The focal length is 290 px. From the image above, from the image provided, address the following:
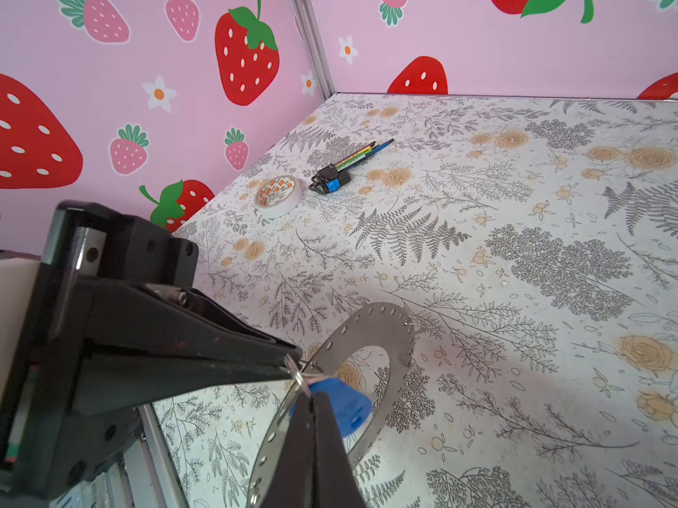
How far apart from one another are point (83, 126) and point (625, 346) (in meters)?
0.79

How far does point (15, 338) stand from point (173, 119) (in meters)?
0.62

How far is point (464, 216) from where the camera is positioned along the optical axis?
390mm

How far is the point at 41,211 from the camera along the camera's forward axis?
0.48 meters

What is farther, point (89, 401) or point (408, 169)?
point (408, 169)

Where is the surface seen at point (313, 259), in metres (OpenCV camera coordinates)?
(-0.040, 0.008, 0.421)

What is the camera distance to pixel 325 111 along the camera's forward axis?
0.73 metres

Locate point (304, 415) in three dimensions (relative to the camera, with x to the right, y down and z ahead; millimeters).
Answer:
(-10, 42, 81)

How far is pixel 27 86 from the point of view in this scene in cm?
41.6

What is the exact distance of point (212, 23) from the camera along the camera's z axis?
22.58 inches

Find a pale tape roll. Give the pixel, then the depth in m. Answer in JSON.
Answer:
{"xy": [277, 196], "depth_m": 0.530}

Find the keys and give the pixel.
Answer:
(345, 407)

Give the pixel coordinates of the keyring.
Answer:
[370,323]

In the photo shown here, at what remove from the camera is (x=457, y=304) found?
319 millimetres

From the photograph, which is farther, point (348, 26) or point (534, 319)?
point (348, 26)

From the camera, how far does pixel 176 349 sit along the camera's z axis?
0.10 meters

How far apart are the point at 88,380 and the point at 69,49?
62.2 centimetres

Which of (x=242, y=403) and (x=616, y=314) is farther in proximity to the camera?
(x=242, y=403)

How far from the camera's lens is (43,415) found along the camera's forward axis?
0.09 meters

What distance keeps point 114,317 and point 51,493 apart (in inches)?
2.25
